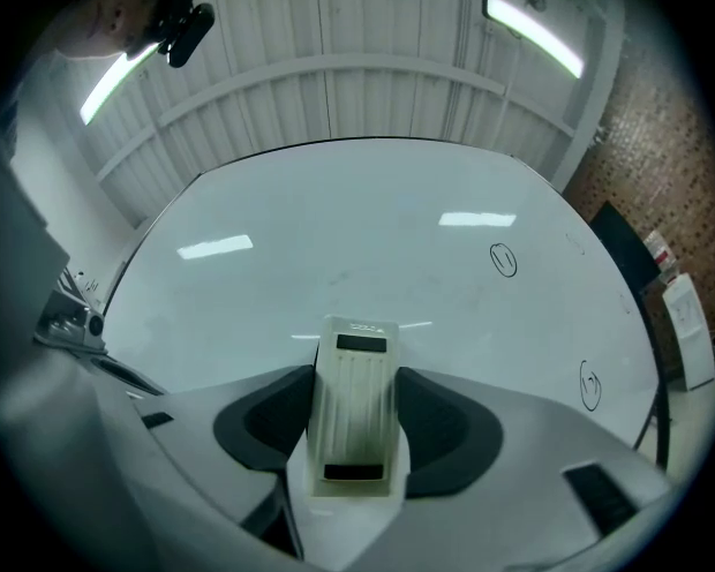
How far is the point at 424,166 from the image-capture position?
309 millimetres

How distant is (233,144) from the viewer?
3.317 ft

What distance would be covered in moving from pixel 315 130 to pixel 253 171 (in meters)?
1.150

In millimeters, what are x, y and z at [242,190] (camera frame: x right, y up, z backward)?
(-233, 192, -291)

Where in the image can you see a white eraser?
[353,409]

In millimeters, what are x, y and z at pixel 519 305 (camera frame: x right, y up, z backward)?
(178, -22, -150)

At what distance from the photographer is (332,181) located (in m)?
0.278

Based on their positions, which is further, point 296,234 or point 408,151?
point 408,151

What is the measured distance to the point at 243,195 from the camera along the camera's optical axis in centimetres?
28.0

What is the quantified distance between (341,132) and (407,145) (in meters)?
1.089

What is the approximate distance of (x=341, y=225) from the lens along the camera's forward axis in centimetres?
21.6

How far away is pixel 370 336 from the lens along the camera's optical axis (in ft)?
0.340

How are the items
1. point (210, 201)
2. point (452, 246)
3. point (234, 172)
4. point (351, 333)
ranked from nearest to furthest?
point (351, 333)
point (452, 246)
point (210, 201)
point (234, 172)

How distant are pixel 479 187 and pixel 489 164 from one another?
0.653 feet

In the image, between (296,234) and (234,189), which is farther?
(234,189)

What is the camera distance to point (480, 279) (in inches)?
6.60

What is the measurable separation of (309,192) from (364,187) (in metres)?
0.092

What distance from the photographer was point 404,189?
25.8 cm
